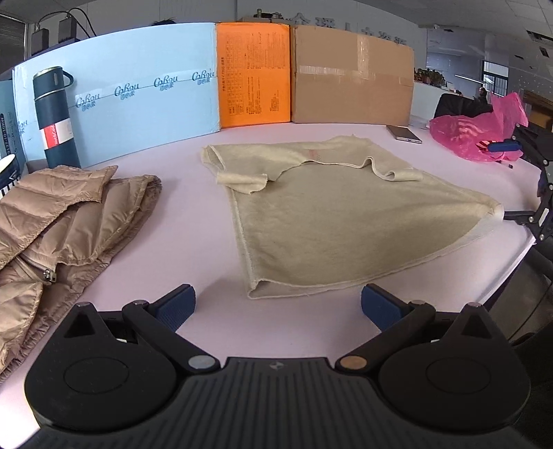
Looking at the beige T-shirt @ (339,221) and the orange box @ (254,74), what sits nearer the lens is the beige T-shirt.
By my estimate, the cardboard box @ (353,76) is 618 mm from the camera.
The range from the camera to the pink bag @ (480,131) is 529 mm.
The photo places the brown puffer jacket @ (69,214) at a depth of 218 mm.
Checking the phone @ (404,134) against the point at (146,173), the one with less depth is the point at (146,173).
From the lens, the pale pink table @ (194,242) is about 215 mm away.
